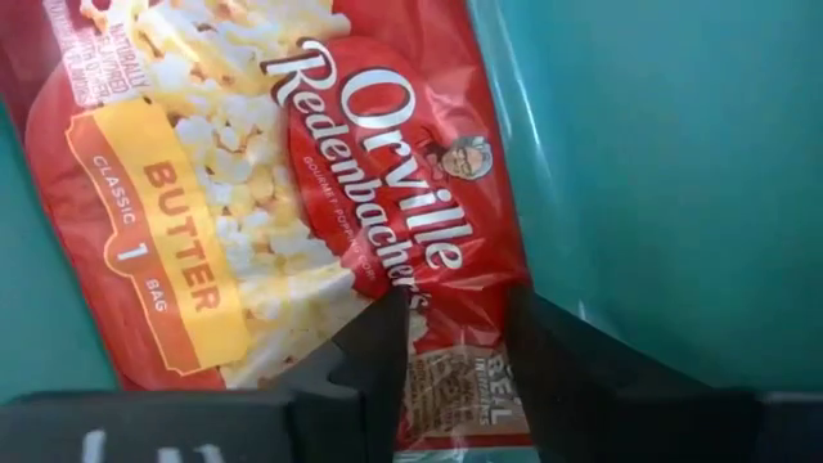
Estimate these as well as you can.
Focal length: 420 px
[request] To reach the popcorn bag at pixel (296, 193), how far do I go left or right, up or down, forward or back? Give it in millimetres.
[reply] 39 millimetres left, then 30 millimetres up, then 1 millimetre back
